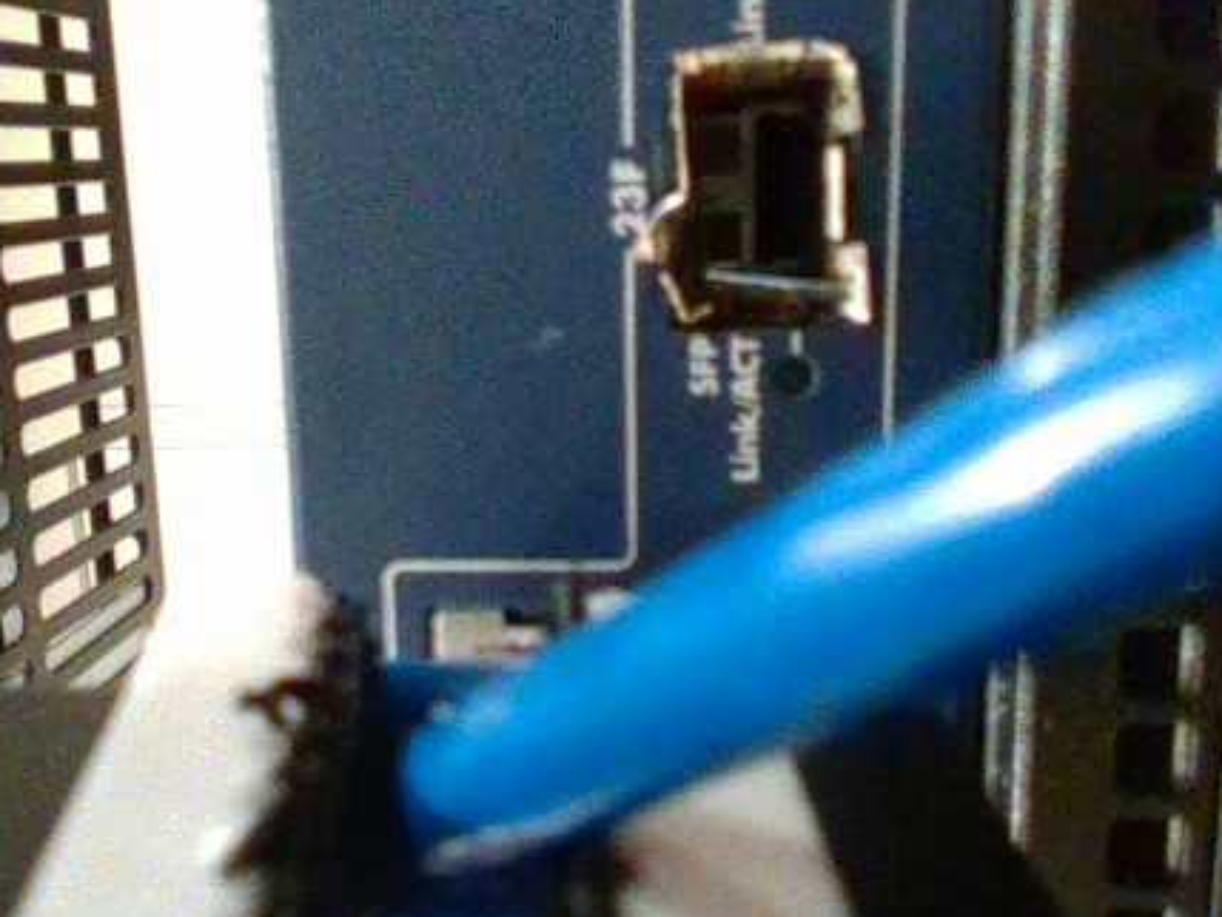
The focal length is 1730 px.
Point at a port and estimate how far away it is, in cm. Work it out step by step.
Pixel: (753, 249)
Endpoints: (746, 45), (758, 327)
Apparent size = √((758 − 746)² + (327 − 45)²) = 282 px
Real size ≈ 1.6 cm
Distance = focal length × real size / apparent size = 1730 × 1.6 / 282 = 9.8 cm
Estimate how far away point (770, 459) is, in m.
0.105
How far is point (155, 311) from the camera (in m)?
0.505
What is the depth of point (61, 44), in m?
0.456
